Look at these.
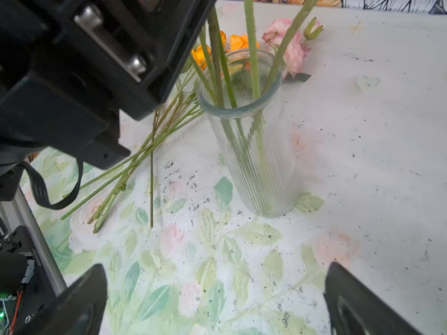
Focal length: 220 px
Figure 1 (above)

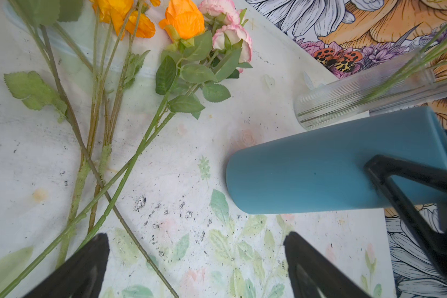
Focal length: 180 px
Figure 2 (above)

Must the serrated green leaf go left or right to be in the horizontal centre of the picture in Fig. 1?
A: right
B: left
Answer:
A
